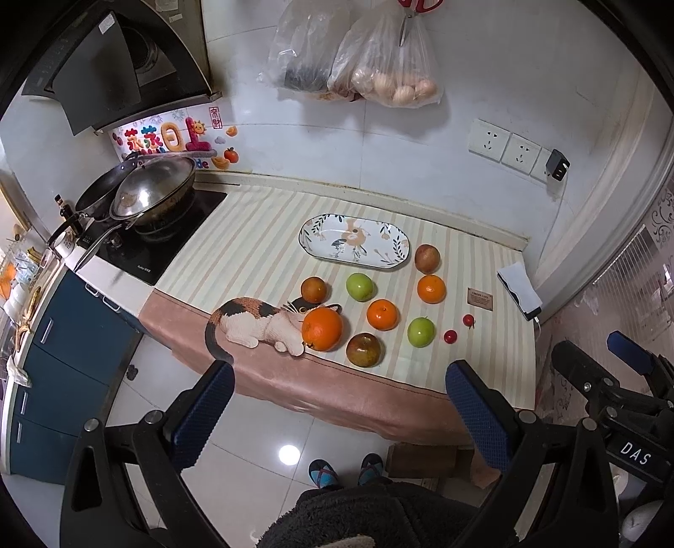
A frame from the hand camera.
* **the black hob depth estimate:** 0.63 m
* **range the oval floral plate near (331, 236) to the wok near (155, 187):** 0.53 m
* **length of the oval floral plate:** 0.28 m
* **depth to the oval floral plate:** 0.66 m
